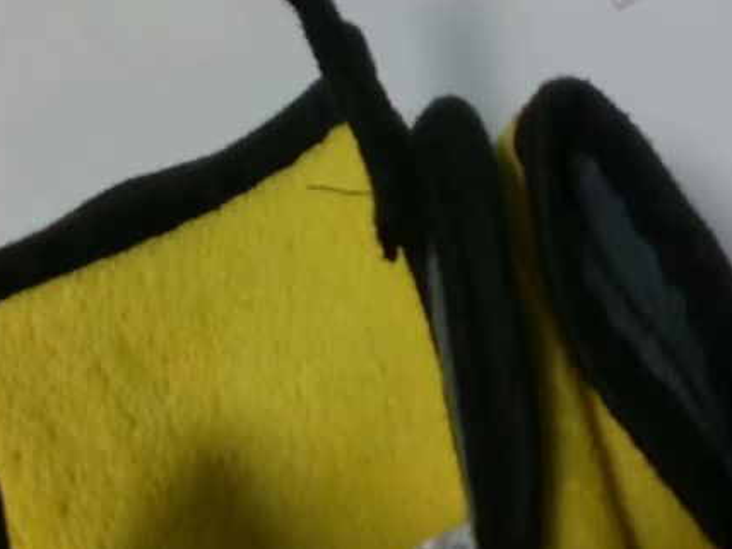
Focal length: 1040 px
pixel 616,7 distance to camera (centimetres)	22.1
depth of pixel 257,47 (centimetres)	22.1
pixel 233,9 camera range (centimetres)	22.4
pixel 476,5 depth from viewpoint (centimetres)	22.3
